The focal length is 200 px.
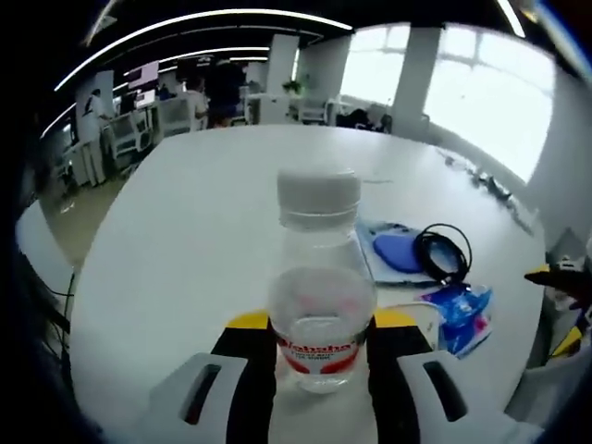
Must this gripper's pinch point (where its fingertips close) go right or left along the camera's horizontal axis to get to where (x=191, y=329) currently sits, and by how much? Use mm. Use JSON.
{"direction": "left", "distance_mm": 130}

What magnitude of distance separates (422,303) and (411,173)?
56.3 cm

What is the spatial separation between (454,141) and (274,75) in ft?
14.682

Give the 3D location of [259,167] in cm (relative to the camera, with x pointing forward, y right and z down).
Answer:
(44.8, -13.6, -14.6)

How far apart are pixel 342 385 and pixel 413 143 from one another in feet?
4.345

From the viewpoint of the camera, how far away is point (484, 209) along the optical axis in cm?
53.4

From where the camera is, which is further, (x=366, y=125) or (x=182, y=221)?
(x=366, y=125)

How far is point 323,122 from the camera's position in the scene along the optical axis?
288.9 centimetres

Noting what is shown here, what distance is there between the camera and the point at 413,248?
0.954ft

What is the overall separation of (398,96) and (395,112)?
1.842m

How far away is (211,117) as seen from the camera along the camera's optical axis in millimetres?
1926

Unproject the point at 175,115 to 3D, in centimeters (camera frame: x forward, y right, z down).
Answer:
(158.7, -165.5, -133.3)

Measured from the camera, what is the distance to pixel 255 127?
761mm

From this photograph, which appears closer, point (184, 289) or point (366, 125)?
point (184, 289)

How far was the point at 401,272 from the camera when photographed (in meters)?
0.261

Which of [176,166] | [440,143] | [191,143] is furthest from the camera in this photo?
[440,143]

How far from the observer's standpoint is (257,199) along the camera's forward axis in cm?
34.9

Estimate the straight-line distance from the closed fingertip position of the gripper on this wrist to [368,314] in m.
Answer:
0.050

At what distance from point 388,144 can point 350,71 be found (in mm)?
3640

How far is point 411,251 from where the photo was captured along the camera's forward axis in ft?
0.936

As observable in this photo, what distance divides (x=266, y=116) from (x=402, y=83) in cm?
216.7

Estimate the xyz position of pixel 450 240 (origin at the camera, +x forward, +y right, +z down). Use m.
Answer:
(0.287, 0.237, 0.023)

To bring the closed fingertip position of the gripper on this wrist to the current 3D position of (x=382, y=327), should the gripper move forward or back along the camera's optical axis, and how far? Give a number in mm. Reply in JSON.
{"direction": "back", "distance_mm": 45}

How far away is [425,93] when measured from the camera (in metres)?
1.932

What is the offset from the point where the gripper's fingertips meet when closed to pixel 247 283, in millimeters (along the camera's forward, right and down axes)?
(94, -78, 16)

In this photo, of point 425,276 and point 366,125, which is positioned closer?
point 425,276

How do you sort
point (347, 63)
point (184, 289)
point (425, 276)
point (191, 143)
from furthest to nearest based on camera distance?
1. point (347, 63)
2. point (191, 143)
3. point (425, 276)
4. point (184, 289)
